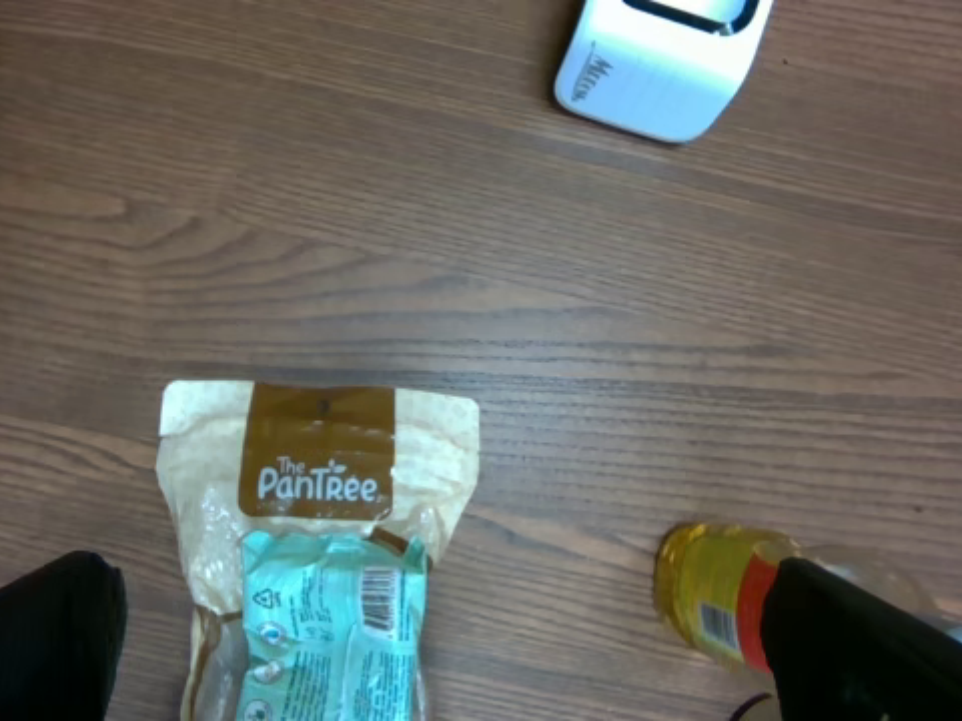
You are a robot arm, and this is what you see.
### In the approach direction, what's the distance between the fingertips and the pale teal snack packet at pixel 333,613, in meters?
approximately 0.126 meters

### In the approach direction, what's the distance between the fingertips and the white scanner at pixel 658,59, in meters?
approximately 0.286 meters

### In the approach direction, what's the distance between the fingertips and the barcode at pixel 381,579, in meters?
approximately 0.132 meters

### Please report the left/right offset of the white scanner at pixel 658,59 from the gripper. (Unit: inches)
4.5 inches to the right

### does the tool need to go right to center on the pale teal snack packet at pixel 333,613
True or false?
false

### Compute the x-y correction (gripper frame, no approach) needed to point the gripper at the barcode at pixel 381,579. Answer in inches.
0.8 inches to the left; 5.0 inches down

